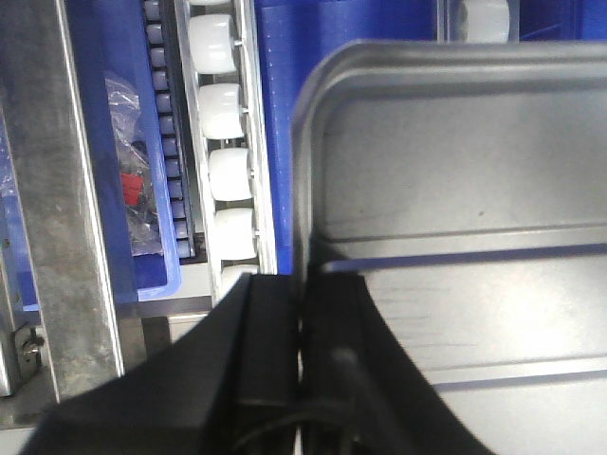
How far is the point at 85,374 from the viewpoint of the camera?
245mm

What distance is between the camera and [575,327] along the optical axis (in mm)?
136

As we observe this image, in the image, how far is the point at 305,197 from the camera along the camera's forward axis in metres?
0.112

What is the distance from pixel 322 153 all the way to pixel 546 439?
0.372 feet

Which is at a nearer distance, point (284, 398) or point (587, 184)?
point (284, 398)

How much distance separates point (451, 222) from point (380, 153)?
0.091 feet

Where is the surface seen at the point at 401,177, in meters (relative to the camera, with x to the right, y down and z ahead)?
(0.027, -0.007, 0.116)

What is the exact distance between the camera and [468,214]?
0.122 m

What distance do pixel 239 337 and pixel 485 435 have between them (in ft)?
0.313

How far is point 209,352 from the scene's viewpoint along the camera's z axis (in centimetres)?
7.8

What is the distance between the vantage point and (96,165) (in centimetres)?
23.5

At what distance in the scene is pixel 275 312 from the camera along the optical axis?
97mm

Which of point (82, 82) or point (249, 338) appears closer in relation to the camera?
point (249, 338)

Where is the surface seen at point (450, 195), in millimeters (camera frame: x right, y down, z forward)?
(40, -3, 119)

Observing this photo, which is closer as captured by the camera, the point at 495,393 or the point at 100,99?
the point at 495,393

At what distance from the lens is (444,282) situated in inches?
5.00

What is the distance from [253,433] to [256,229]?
195mm
